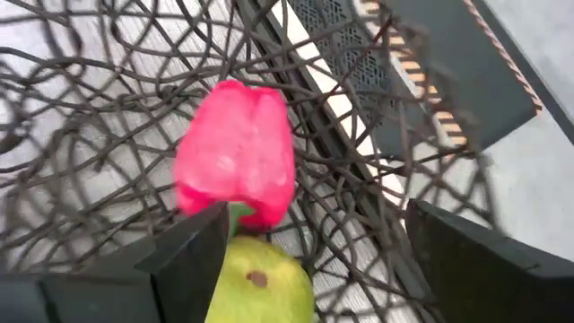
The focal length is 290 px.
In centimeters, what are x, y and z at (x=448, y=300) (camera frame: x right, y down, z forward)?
(4.5, 3.8, 8.0)

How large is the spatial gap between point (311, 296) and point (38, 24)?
10.44 inches

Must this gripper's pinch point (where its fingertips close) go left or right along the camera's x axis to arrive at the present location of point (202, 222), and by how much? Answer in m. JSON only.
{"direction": "left", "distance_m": 0.035}

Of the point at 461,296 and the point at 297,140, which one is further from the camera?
the point at 297,140

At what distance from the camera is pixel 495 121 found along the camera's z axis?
112.0 cm

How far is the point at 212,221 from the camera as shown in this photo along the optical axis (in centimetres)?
8.7

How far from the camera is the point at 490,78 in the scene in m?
1.167

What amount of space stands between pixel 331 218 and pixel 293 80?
107 millimetres

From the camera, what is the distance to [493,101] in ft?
3.744

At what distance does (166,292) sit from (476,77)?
139.8 centimetres

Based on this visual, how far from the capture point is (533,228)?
1.129m

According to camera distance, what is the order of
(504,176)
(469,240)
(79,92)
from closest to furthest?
(469,240)
(79,92)
(504,176)

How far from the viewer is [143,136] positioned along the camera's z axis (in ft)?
0.706

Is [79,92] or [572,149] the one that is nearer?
[79,92]

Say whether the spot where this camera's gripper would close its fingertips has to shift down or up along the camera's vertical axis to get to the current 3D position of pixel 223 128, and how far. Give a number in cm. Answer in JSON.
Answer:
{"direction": "up", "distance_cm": 3.5}

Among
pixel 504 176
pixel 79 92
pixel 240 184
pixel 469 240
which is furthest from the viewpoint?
pixel 504 176

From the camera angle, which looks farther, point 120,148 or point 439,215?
point 120,148

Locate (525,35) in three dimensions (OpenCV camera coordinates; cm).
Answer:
(106.4, -56.9, 128.5)

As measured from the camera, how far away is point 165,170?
0.212m

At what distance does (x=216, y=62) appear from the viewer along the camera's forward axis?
222 millimetres

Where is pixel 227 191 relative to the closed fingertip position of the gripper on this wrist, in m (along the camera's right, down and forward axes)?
(-0.038, -0.005, 0.025)

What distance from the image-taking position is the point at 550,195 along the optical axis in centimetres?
118.3

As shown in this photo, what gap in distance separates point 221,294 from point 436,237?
0.317 ft

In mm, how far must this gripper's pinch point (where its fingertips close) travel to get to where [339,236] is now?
118

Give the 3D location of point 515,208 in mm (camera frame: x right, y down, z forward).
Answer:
(906, 183, 1141)

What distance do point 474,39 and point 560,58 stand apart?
0.427m

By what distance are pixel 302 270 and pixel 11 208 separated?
19.8 cm
